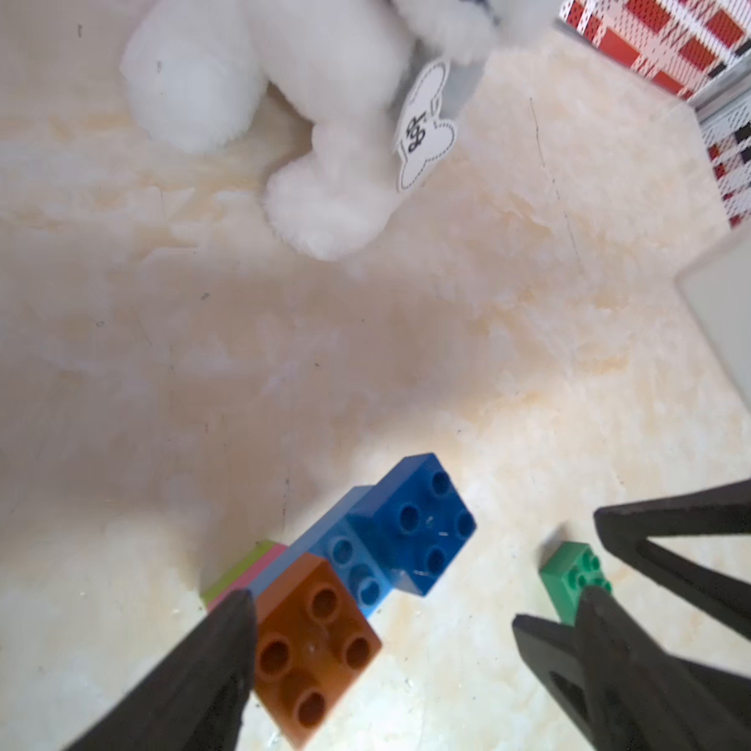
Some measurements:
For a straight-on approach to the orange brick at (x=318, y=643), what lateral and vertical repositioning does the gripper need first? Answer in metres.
left 0.026m, then down 0.025m
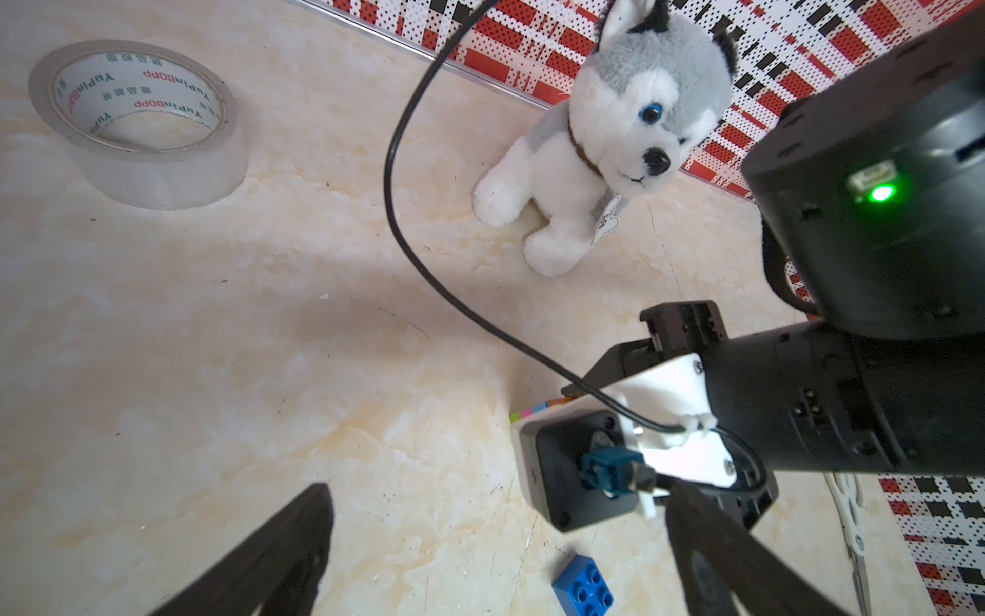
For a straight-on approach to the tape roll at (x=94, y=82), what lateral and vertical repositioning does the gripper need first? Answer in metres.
left 0.264m, then up 0.107m
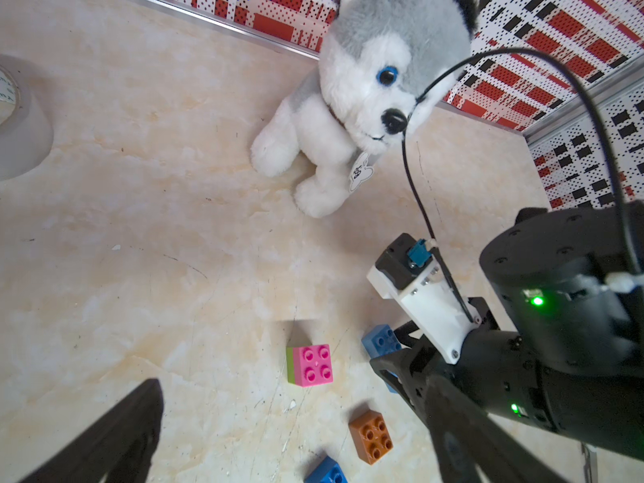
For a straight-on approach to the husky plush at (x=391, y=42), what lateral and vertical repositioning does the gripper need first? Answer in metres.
right 0.068m, then up 0.116m
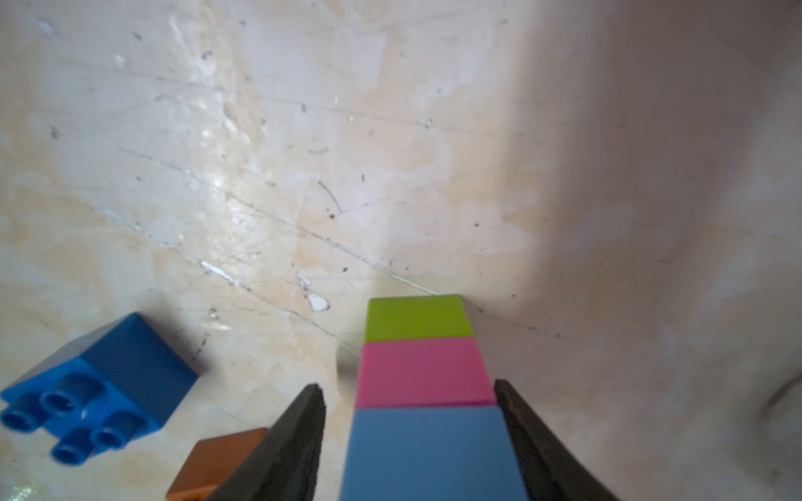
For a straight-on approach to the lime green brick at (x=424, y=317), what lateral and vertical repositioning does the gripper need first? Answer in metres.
right 0.006m, then up 0.031m
